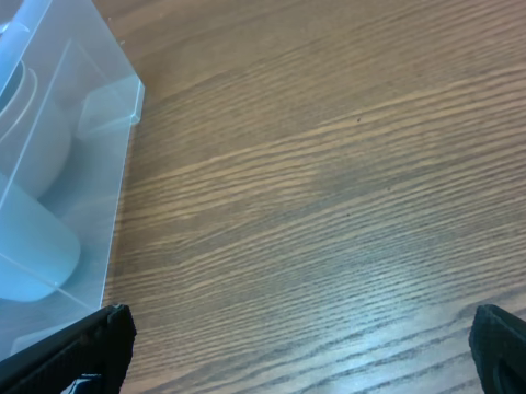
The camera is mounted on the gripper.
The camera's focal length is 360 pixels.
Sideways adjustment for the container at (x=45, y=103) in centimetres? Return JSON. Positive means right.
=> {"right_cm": -16.9}
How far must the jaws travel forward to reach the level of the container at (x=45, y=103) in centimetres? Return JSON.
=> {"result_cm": 16.6}
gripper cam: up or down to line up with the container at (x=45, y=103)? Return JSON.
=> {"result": "up"}
